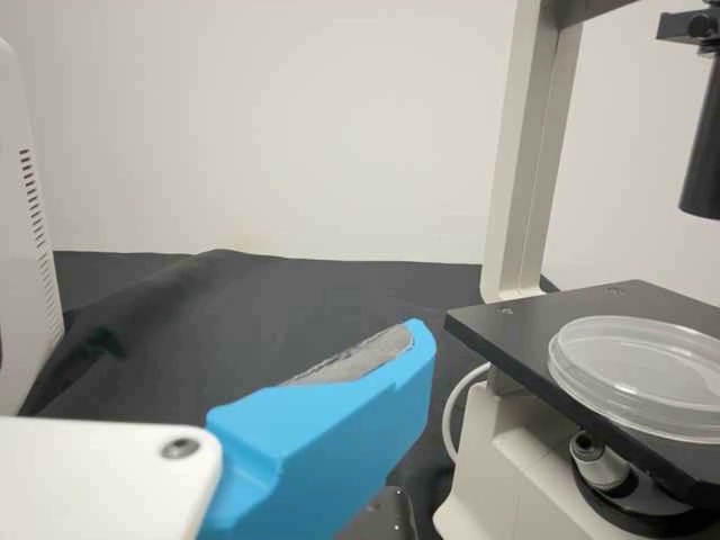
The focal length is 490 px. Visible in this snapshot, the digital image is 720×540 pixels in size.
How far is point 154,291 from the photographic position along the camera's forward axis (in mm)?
631

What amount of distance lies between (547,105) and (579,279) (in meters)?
0.537

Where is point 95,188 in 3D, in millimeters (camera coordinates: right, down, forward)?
(-405, -128, 769)

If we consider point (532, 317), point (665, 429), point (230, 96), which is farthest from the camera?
point (230, 96)

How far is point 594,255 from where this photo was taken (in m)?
0.768

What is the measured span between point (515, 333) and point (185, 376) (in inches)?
13.20

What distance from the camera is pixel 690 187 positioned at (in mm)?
226

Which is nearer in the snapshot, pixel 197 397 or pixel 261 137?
pixel 197 397

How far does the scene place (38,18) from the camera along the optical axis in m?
0.679

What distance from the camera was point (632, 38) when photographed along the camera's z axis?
64.6 cm

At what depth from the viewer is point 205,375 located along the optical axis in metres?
0.477

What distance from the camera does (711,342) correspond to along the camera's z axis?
0.747 feet

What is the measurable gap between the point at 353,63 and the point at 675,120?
45.1 cm

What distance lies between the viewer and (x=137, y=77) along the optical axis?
2.306 ft

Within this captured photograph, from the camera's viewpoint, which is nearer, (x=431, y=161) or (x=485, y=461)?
(x=485, y=461)

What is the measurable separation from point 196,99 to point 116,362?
402 millimetres

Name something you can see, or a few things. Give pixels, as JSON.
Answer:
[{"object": "clear petri dish", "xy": [648, 371]}]

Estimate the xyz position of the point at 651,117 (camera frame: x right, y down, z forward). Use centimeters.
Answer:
(40.9, -21.2, 68.3)
